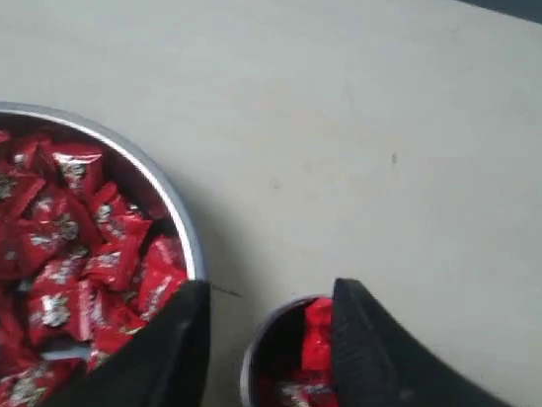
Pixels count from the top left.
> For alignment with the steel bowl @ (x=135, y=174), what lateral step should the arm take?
Left by 7.3 centimeters.
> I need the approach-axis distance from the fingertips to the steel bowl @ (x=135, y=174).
14.8 centimeters.
